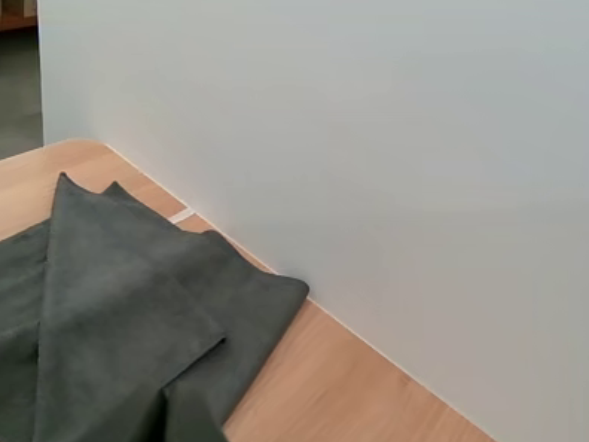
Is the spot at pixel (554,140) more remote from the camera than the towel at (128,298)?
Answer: No.
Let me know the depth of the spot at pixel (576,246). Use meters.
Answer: 0.474 meters.
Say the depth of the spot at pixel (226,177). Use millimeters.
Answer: 686 millimeters.
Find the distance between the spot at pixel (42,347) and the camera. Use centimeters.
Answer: 50.0 centimeters.
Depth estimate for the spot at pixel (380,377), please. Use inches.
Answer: 24.2 inches.
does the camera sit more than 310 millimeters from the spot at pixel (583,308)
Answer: Yes.
